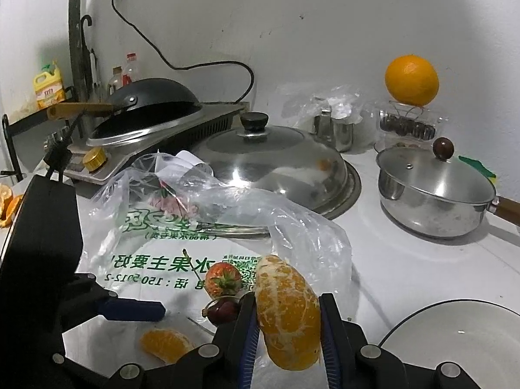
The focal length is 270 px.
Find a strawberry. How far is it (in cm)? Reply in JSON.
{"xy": [223, 278], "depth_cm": 20.9}
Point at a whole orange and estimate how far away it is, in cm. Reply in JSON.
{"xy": [411, 75], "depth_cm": 33.1}
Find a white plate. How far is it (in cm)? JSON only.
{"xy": [466, 333], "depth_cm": 16.7}
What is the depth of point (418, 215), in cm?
27.6
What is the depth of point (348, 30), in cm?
44.5
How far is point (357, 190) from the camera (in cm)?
37.9
